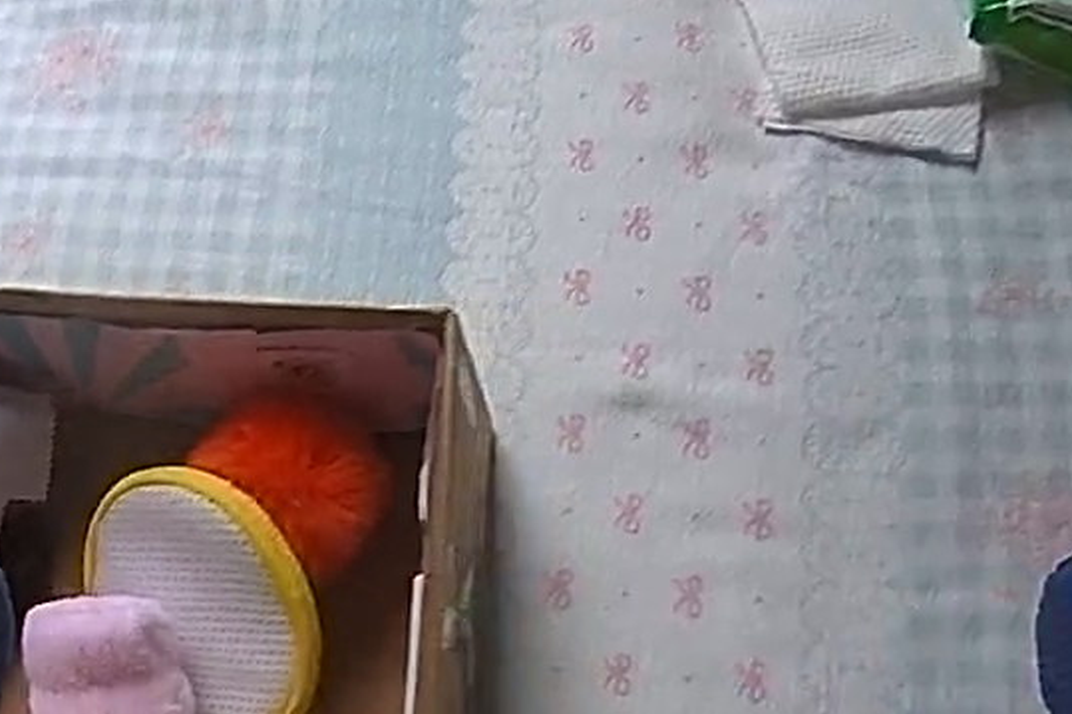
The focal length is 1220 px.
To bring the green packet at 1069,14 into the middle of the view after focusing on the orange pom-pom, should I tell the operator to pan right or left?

right

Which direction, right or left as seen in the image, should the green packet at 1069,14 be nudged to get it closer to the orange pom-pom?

left

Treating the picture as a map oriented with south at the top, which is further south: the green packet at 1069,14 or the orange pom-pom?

the green packet

